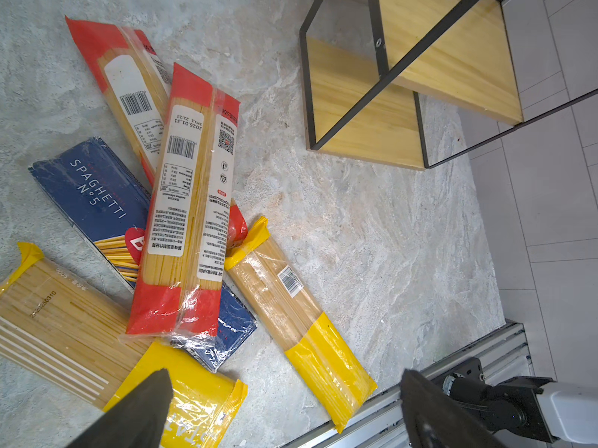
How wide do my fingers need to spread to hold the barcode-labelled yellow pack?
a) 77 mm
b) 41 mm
a) 77 mm

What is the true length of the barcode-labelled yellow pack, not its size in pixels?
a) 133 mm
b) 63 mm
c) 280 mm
c) 280 mm

